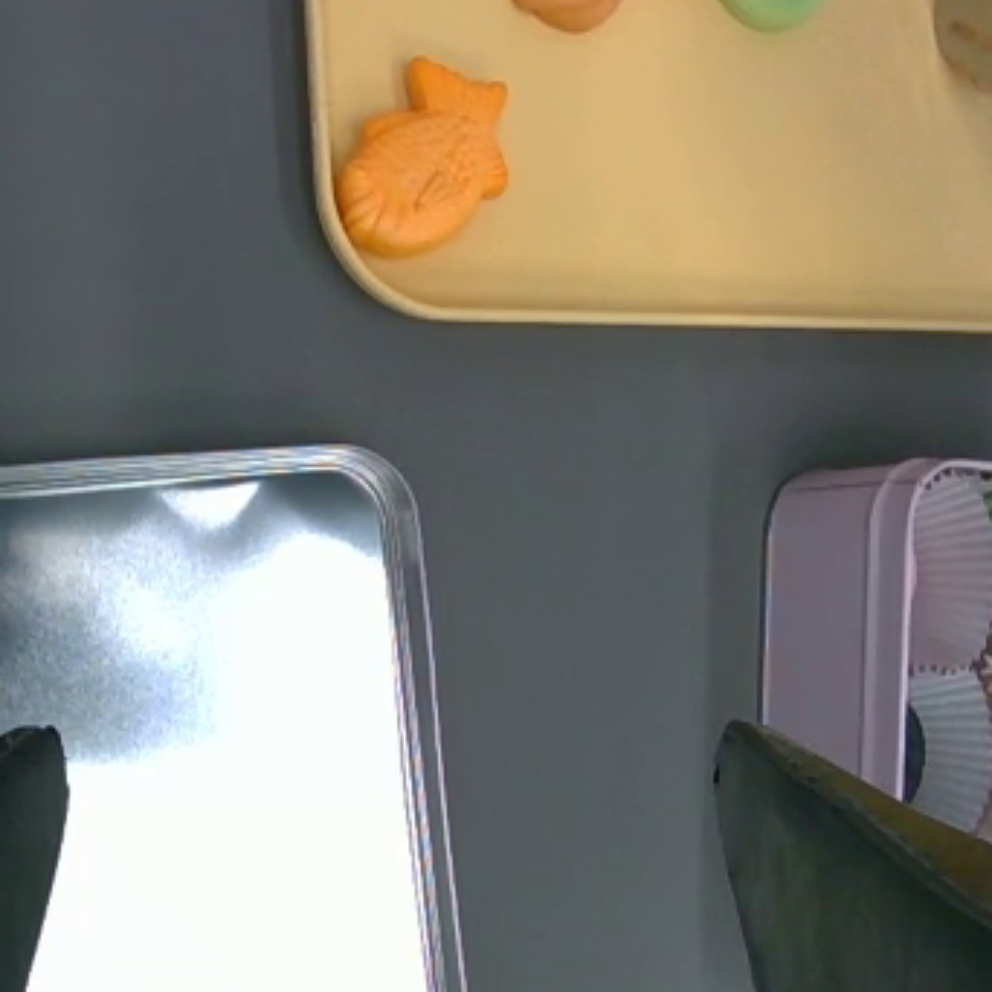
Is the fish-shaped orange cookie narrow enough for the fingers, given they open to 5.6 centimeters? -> Yes
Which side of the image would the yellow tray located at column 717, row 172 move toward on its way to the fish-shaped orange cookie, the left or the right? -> Left
